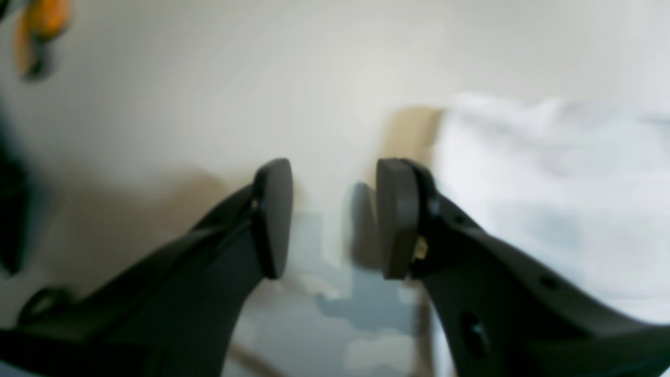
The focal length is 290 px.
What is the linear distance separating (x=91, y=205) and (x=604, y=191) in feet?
1.159

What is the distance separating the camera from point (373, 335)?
7.55 inches

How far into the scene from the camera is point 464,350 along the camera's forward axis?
3.08 inches

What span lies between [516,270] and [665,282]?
0.145m

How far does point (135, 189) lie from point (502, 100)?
0.263 metres

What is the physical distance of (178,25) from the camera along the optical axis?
7.76 inches

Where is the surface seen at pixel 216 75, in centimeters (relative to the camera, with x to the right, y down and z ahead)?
(-8.5, -8.0, 19.5)

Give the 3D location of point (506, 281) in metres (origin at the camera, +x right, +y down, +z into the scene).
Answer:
(0.036, 0.020, 0.061)

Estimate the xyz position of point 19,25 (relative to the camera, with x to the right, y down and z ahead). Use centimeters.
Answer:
(-28.0, -14.5, 23.9)

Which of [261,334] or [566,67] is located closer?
[566,67]

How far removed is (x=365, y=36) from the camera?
16.6 centimetres

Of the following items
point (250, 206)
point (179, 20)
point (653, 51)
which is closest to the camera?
point (250, 206)

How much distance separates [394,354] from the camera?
0.619 ft

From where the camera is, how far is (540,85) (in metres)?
0.142

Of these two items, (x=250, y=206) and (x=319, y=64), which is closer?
(x=250, y=206)

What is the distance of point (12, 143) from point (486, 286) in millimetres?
391

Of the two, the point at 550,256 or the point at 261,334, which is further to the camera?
the point at 261,334

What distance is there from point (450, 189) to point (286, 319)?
0.496 ft

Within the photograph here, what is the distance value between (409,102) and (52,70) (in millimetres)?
293

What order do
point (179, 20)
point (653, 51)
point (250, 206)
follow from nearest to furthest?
point (250, 206)
point (653, 51)
point (179, 20)

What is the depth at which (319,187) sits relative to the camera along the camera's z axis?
0.614 feet

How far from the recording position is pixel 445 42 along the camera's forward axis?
0.502 ft

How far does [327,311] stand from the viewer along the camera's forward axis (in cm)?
20.0
